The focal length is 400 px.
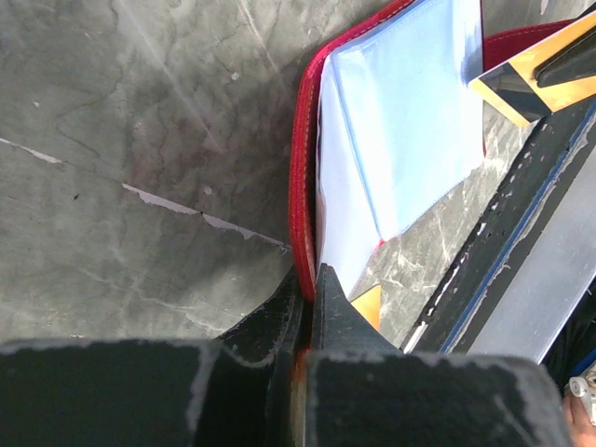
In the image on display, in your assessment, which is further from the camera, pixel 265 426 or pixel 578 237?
pixel 578 237

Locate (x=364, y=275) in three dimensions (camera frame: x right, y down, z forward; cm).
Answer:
(3.5, 2.7, 21.0)

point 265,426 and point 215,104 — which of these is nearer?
point 265,426

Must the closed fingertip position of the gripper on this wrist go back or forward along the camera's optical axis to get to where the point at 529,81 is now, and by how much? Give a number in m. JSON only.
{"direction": "forward", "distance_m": 0.022}

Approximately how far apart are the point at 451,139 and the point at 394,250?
68mm

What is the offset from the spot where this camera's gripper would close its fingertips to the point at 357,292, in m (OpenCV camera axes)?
(0.025, 0.019, 0.063)

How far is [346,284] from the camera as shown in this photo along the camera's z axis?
176mm

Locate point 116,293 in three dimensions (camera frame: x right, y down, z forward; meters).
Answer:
(-0.056, 0.022, 0.129)

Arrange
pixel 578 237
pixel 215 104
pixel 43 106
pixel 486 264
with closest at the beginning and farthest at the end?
pixel 43 106, pixel 215 104, pixel 486 264, pixel 578 237

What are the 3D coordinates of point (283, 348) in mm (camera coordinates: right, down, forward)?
(-3, 23, 75)

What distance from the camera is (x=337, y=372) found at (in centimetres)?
3.2

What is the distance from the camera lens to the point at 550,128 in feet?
0.90

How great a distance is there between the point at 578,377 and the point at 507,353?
1.758ft

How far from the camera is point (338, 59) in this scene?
132mm

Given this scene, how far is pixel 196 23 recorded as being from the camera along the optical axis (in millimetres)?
108

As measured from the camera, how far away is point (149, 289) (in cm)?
13.6

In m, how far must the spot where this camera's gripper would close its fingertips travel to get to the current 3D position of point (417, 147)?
0.07

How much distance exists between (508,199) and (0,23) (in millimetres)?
290

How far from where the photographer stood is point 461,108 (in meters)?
0.18

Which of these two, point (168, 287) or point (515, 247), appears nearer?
point (168, 287)

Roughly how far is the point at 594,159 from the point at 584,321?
70.4 cm

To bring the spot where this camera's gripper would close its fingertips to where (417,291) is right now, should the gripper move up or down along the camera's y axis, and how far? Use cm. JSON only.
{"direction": "down", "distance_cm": 2.5}

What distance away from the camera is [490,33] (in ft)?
0.60

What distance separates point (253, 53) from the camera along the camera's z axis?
12.1 cm

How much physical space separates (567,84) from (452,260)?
0.430 feet

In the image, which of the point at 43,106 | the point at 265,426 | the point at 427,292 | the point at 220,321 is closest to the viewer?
the point at 265,426

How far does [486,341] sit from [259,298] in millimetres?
317
